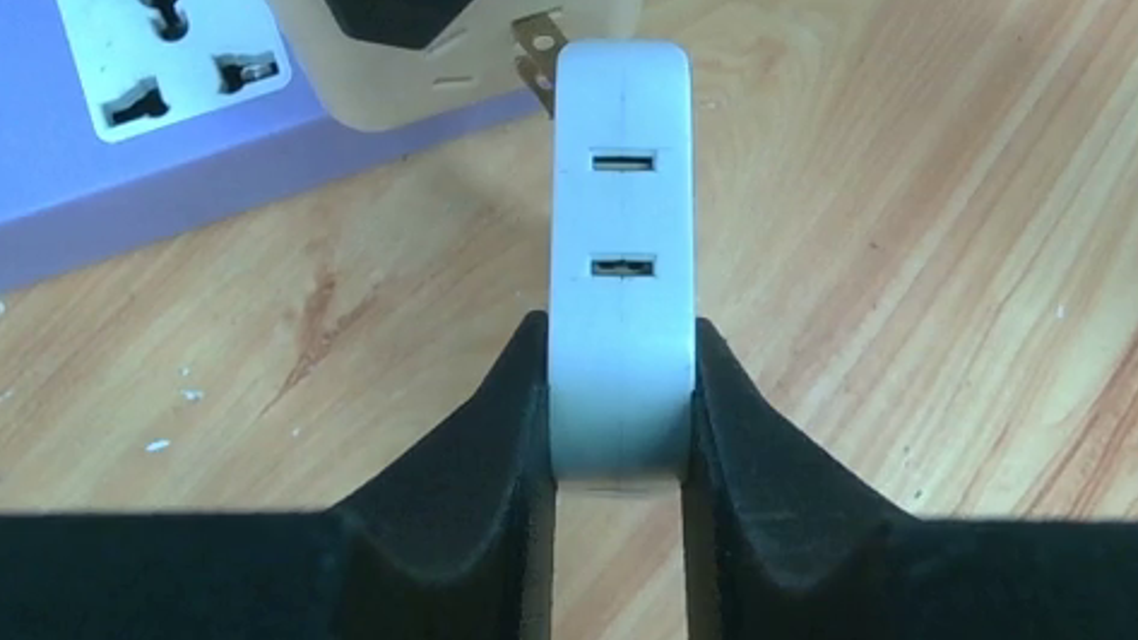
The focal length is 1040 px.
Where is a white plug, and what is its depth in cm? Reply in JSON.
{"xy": [624, 246], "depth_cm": 11.7}
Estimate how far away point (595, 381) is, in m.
0.113
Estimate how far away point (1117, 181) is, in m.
0.236
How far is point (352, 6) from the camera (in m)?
0.125
